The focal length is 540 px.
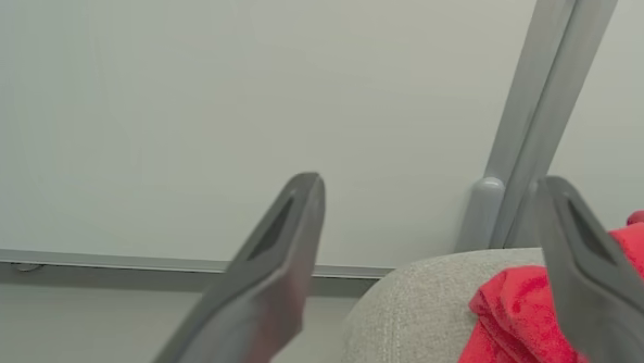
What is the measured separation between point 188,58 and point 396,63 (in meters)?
0.206

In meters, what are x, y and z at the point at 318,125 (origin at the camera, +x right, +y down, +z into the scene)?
(-0.003, -0.061, 0.585)

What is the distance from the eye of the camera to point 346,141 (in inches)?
23.47

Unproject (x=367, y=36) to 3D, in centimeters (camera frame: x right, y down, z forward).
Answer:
(4.5, -14.4, 52.4)

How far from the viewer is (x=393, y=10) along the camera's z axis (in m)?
0.507

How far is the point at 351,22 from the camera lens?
51.7 centimetres

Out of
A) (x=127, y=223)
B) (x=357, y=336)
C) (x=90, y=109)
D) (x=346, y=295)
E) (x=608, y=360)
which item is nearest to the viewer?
(x=608, y=360)

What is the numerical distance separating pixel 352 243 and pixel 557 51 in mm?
339

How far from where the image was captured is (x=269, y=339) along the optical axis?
8.4 cm

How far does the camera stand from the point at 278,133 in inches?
23.29

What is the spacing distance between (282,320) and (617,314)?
5.0cm

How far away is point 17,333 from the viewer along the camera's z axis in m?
0.696

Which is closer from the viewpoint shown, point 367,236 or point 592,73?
point 592,73

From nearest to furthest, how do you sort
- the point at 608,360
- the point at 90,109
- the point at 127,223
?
the point at 608,360
the point at 90,109
the point at 127,223

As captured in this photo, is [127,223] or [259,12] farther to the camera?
[127,223]

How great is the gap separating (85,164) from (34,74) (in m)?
0.109

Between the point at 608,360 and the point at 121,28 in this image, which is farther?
the point at 121,28

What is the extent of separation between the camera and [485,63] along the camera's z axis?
537 mm

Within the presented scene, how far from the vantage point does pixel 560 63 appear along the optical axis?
53.5 cm

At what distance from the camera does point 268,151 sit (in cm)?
60.7

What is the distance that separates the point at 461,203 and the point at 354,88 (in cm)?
20.6

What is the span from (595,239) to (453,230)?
60.1 centimetres

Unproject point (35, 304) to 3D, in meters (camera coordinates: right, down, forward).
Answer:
(-0.352, 0.152, 0.731)
